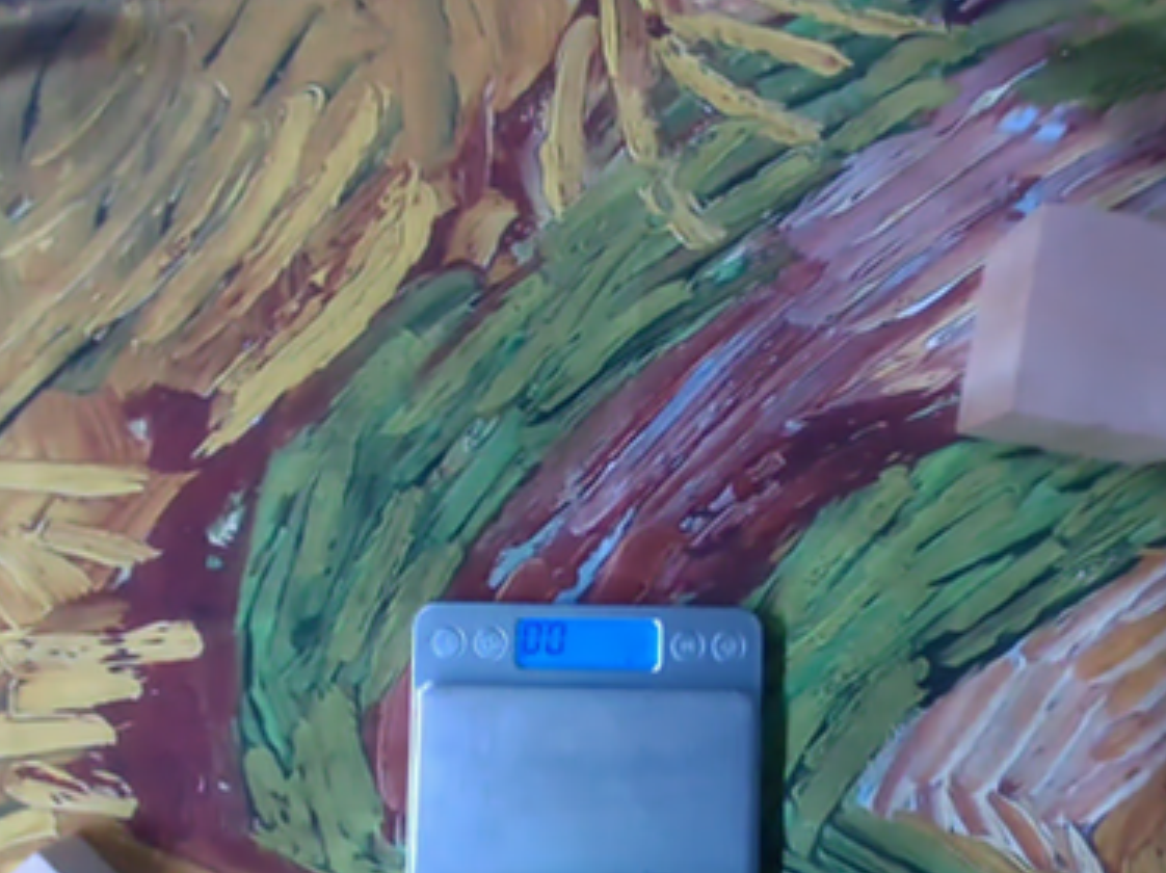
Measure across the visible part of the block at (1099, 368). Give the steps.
Physical size ≈ 6.7 cm
Edges: (1086, 452), (1123, 215)
Size in the image = √((1123 − 1086)² + (452 − 215)²) = 240 px
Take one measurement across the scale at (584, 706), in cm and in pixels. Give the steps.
Physical size ≈ 10.4 cm
Edges: (411, 774), (760, 781)
Size in the image = √((760 − 411)² + (781 − 774)²) = 349 px
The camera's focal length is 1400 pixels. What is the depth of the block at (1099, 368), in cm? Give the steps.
Depth = focal length × physical size / size in the image = 1400 × 6.7 / 240 = 39.1 cm
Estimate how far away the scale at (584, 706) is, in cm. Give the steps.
Depth = focal length × physical size / size in the image = 1400 × 10.4 / 349 = 41.7 cm
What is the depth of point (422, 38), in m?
0.438
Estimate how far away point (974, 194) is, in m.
0.442
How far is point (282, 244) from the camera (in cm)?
43.4
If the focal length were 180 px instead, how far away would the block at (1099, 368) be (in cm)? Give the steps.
Depth = focal length × physical size / size in the image = 180 × 6.7 / 240 = 5.0 cm
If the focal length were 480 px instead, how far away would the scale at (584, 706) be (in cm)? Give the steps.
Depth = focal length × physical size / size in the image = 480 × 10.4 / 349 = 14.3 cm
